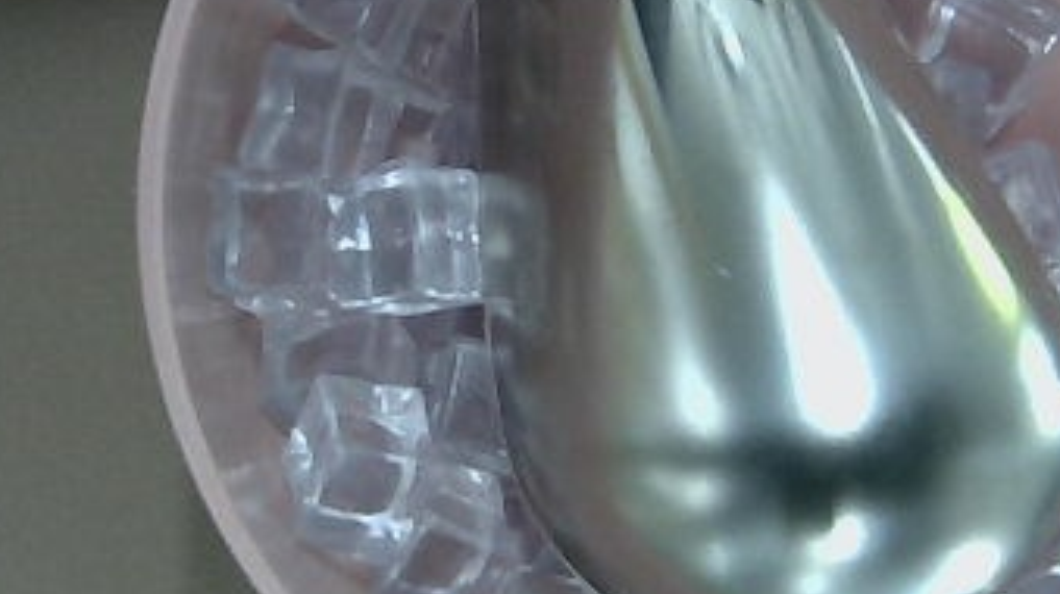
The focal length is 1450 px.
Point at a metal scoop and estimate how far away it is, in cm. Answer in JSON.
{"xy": [786, 354], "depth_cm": 22.2}
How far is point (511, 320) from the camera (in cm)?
24.8
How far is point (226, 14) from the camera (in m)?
0.230
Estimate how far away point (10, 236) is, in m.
0.302
